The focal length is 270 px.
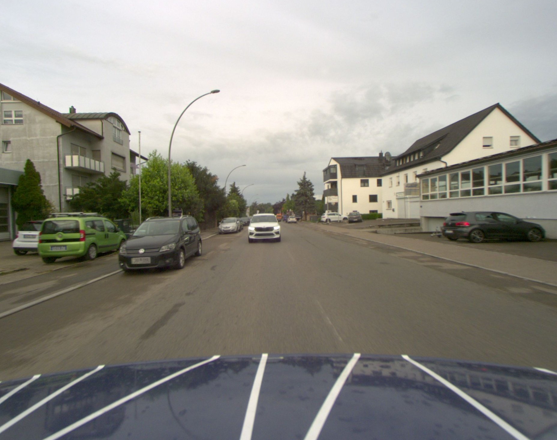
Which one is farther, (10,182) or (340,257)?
(10,182)

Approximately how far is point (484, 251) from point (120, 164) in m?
31.7

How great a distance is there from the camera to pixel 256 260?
1008cm

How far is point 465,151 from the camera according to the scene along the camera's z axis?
29354mm

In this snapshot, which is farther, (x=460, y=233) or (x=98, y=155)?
(x=98, y=155)

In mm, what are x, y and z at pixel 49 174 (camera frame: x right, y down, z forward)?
(-19036, -3735, 21609)

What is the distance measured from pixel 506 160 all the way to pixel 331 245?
1073 centimetres

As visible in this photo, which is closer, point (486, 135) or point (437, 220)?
point (437, 220)

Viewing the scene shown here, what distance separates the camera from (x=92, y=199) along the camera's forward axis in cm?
2146

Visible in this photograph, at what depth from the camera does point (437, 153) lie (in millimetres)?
31186

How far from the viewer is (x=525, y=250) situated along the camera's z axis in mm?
11622

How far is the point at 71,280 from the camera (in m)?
7.50

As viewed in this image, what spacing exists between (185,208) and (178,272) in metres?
15.9

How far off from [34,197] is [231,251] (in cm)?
1391

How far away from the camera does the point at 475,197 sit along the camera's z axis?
727 inches

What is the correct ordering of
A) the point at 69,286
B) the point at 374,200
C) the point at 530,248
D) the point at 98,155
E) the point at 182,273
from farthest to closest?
1. the point at 374,200
2. the point at 98,155
3. the point at 530,248
4. the point at 182,273
5. the point at 69,286

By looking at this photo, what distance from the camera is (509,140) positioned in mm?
29592

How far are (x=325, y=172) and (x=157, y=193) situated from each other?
39787 millimetres

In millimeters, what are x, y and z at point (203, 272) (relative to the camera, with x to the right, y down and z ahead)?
(-2273, 1586, 8115)

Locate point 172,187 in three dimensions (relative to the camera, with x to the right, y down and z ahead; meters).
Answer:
(-8.70, -2.69, 21.88)

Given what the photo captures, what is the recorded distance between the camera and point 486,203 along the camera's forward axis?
17307mm

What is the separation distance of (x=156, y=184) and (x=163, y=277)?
52.1 ft

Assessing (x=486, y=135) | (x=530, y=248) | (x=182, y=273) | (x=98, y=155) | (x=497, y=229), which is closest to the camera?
(x=182, y=273)
